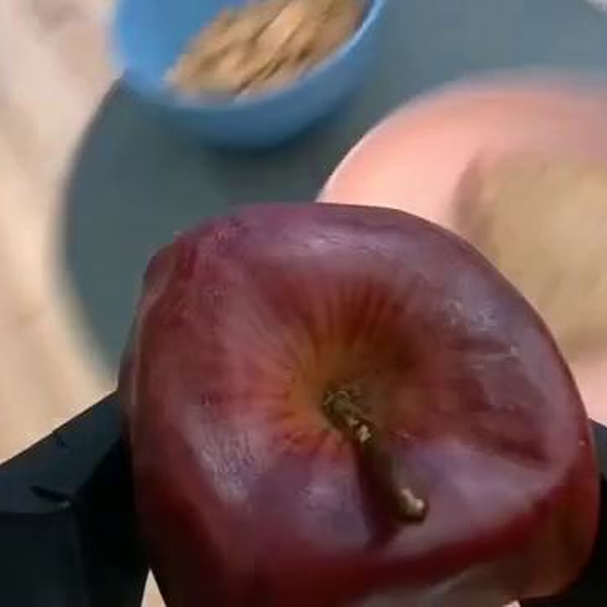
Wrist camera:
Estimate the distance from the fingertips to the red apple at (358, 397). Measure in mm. 40
